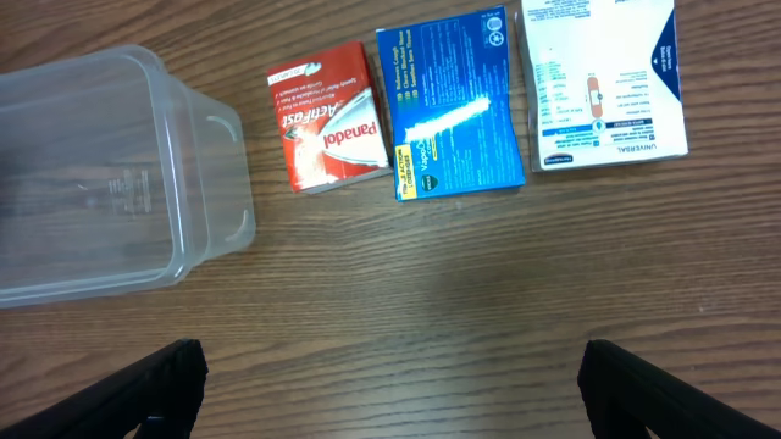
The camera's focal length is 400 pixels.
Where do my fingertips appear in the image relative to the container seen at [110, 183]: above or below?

The fingertips appear below the container seen at [110, 183] in the image.

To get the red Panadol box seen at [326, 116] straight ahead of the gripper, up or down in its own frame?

You'd move up.

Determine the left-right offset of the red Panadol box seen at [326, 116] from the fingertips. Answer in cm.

4.2 centimetres to the left, roughly.

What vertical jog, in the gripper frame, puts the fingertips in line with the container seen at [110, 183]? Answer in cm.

The gripper should go 4.1 centimetres down.

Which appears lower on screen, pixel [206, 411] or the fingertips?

Pixel [206, 411] is lower in the picture.

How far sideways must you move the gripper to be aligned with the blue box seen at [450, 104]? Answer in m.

From here, 0.039 metres to the right.

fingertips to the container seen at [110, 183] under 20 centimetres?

No

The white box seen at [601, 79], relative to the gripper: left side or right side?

That's right.

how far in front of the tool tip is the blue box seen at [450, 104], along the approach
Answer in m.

The blue box seen at [450, 104]: 0.182 metres.

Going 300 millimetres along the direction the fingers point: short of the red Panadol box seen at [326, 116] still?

No

